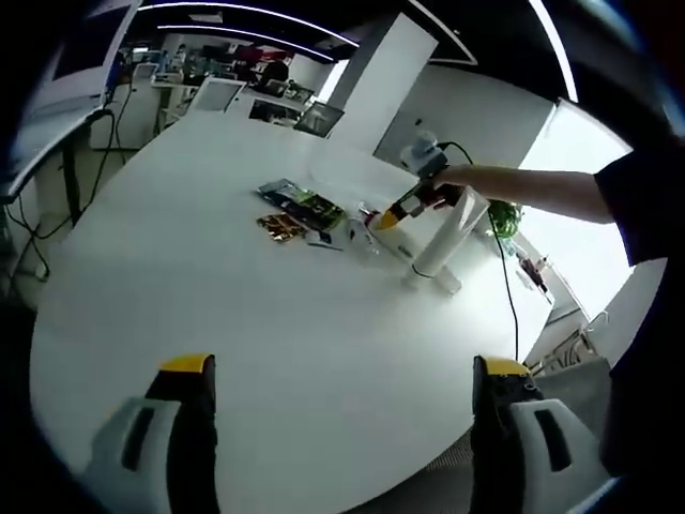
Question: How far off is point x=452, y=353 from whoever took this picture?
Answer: 0.29 m

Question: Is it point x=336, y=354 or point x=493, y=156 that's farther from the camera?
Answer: Point x=493, y=156

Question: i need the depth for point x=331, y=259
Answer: 0.33 m

